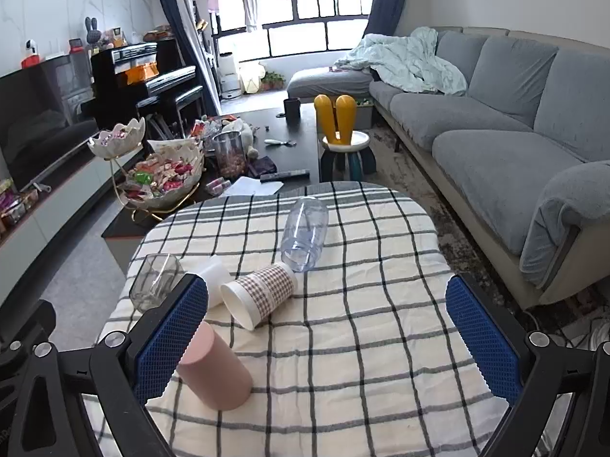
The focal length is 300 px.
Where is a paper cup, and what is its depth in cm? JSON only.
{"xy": [250, 297], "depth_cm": 34.4}
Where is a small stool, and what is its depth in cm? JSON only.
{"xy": [358, 151], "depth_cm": 155.5}
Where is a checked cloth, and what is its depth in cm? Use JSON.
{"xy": [369, 391], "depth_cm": 27.7}
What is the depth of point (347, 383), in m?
0.289
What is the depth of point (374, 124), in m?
2.536
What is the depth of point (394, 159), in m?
1.887
